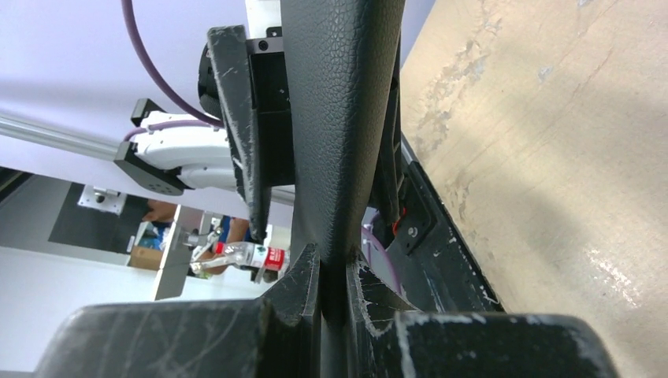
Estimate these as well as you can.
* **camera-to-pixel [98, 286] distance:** 280.5 centimetres
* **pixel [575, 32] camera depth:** 31.1 centimetres
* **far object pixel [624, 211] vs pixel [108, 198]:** pixel [108, 198]
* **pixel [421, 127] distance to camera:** 53.0 centimetres
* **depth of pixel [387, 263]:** 51.5 centimetres
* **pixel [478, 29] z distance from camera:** 45.2 centimetres
